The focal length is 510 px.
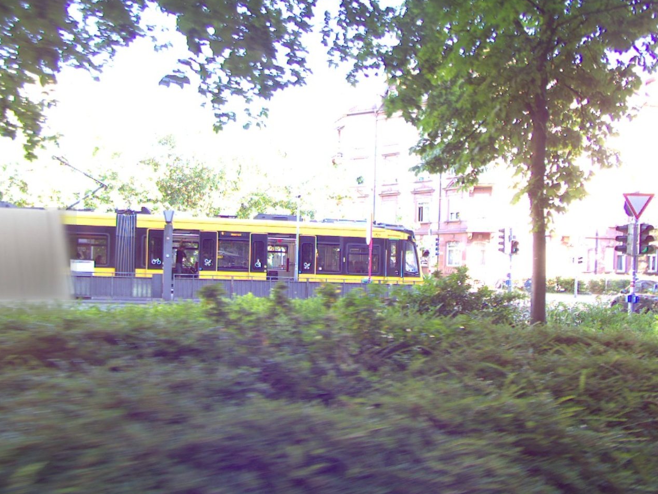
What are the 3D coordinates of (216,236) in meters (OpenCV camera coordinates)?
(-4.65, -0.42, 20.73)

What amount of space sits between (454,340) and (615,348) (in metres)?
1.40

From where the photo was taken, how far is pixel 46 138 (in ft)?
27.8

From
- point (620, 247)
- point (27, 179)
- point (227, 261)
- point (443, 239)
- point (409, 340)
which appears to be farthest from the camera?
point (443, 239)

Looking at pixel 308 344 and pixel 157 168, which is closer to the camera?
pixel 308 344

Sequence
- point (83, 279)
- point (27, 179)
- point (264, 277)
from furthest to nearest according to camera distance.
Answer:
point (27, 179) → point (264, 277) → point (83, 279)

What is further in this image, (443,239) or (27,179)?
(443,239)

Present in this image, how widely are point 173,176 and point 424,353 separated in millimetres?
33061

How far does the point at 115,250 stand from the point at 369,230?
1058 centimetres

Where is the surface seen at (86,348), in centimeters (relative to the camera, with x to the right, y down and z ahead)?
(-196, 78, 395)

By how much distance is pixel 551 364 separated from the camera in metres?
4.54

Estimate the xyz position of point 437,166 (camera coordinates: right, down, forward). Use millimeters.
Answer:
(2312, -1675, 11604)

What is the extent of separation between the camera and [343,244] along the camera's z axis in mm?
22058

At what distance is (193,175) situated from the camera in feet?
119

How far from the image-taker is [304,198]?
37605mm

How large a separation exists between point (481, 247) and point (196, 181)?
23.9m

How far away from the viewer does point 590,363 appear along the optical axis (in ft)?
13.9

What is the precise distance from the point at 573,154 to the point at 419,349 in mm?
6036

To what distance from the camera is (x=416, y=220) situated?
144 ft

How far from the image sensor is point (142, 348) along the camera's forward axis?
4.50m

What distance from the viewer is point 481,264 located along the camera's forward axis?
1724 inches

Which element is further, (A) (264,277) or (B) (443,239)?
(B) (443,239)

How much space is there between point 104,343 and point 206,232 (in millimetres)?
16640
